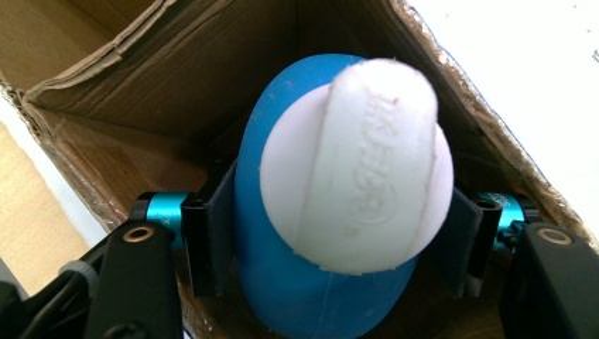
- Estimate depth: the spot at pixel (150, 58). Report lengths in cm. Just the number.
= 9.4
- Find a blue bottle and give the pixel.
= (297, 283)
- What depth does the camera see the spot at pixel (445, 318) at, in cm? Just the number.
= 13.4
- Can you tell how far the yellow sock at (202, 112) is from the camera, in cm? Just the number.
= not in the image
